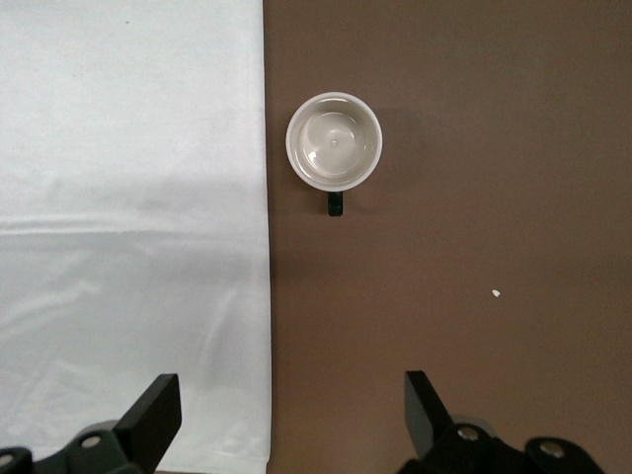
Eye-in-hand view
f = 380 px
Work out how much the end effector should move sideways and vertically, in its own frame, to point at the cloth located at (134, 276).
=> 23.2 centimetres left, 3.0 centimetres down
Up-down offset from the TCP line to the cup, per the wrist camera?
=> 15.1 centimetres up
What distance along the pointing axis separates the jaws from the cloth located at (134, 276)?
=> 34.6 centimetres
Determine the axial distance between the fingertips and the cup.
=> 30.9 centimetres
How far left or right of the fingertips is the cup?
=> 3.3 centimetres right
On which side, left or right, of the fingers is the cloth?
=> Left
